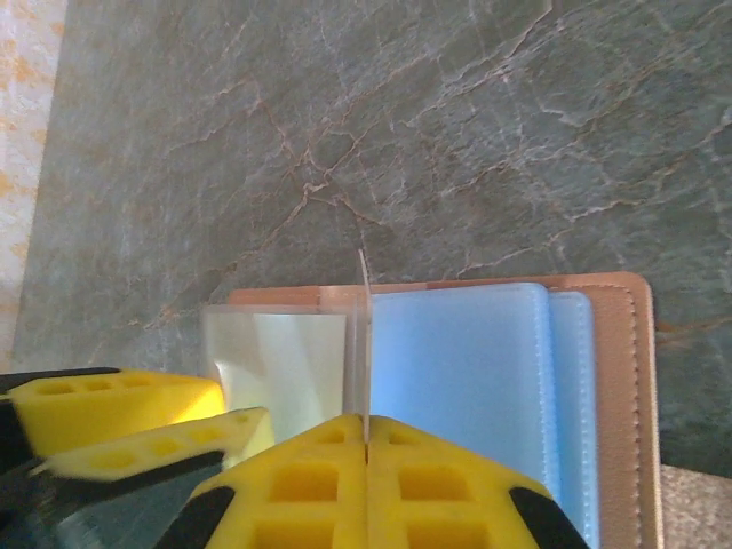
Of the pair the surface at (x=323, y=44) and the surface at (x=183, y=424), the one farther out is the surface at (x=323, y=44).
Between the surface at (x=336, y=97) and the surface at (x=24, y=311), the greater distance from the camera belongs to the surface at (x=24, y=311).
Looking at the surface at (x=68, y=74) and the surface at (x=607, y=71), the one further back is the surface at (x=68, y=74).
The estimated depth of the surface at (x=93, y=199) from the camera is 35.6 cm.
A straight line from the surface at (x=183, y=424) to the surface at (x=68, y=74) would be 49.4 cm long.
